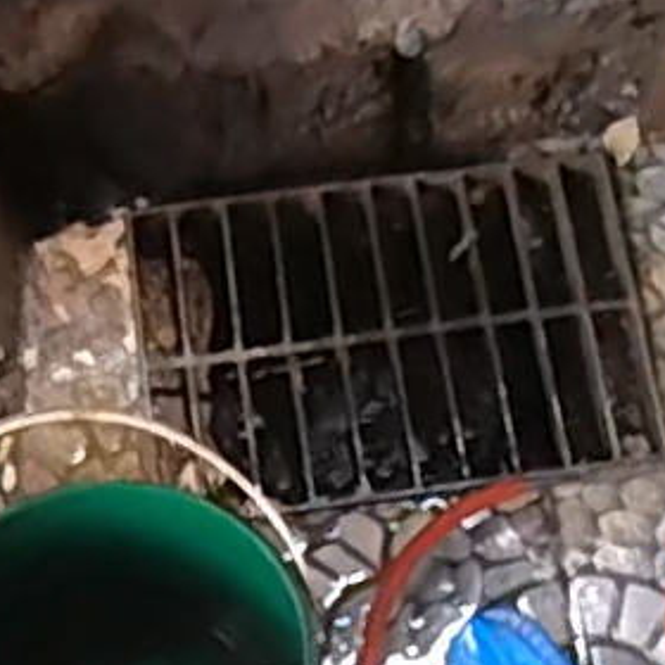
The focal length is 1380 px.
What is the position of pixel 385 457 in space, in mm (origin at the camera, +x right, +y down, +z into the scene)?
(31, 73, 806)

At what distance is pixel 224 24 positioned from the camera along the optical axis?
0.749 m

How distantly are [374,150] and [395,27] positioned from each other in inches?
5.82

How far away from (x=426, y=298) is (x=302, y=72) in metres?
0.152

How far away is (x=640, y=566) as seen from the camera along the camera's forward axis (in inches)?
30.18

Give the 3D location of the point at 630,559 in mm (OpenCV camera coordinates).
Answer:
(168, 128, 771)

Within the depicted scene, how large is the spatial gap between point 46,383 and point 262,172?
0.190 m

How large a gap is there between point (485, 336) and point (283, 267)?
12.9 centimetres

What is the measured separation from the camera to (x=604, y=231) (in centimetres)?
85.5

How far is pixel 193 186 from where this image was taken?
87.7 centimetres

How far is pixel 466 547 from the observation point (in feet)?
2.550

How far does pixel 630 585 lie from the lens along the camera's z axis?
0.762m

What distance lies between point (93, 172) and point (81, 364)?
12.5 cm

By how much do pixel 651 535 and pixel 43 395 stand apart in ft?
1.174

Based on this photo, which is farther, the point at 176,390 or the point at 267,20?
the point at 176,390

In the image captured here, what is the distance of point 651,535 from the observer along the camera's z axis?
0.777m

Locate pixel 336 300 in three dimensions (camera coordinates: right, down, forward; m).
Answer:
(0.002, -0.019, 0.832)

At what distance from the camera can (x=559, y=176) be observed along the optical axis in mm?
867

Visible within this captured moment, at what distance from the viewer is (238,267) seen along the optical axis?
0.840 m
